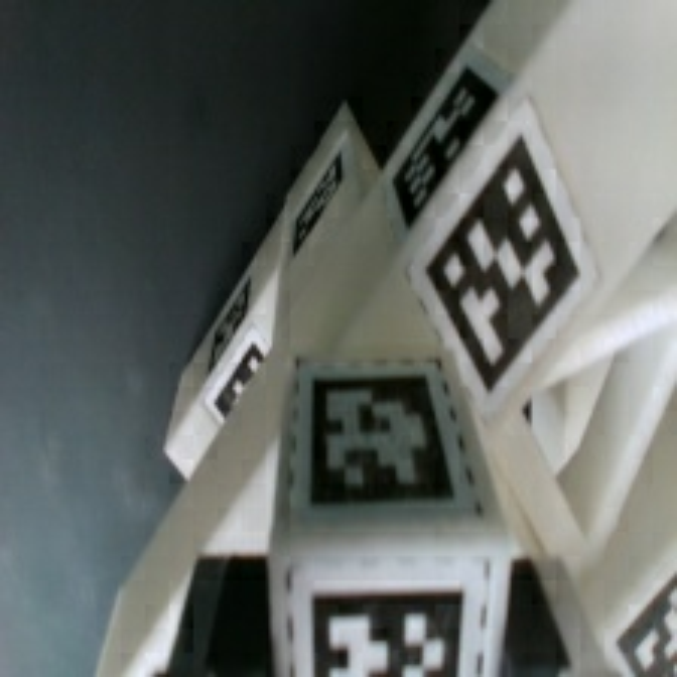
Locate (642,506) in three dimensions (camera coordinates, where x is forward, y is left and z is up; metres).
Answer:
(0.110, -0.068, -0.022)

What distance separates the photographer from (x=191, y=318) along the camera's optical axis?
192 mm

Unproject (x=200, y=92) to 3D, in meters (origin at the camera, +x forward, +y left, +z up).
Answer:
(0.172, 0.051, 0.049)

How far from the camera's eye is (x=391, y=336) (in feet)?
0.29

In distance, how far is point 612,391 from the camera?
10.9 cm

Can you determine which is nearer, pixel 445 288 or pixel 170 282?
pixel 445 288

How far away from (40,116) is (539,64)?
0.17m

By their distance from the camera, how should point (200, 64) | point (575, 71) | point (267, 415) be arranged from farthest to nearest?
point (200, 64)
point (267, 415)
point (575, 71)

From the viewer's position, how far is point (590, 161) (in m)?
0.08

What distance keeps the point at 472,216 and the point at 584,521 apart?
5.6cm

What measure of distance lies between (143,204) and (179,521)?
0.306 feet

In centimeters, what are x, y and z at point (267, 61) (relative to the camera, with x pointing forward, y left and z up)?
(17.0, 2.7, 5.4)

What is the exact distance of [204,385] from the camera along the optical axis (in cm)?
16.5

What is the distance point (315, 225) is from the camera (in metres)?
0.13

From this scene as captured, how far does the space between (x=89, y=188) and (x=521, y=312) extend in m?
0.16

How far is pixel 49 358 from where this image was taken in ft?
0.63

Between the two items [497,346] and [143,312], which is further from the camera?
[143,312]

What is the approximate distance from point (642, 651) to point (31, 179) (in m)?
0.21

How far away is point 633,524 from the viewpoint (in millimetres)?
110

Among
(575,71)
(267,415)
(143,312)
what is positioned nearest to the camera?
(575,71)

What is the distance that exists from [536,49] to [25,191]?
7.04 inches

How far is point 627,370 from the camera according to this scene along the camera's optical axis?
10.5 centimetres

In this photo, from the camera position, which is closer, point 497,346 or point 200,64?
point 497,346
